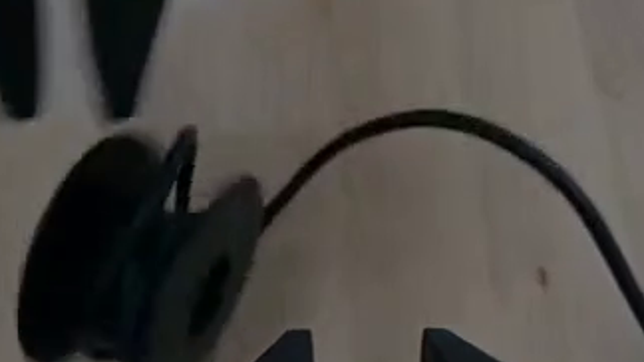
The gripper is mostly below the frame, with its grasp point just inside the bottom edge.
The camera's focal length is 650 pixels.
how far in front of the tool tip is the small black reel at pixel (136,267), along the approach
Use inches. 1.8 inches or so.
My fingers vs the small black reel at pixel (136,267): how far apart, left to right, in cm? About 5.2 centimeters left, I think.
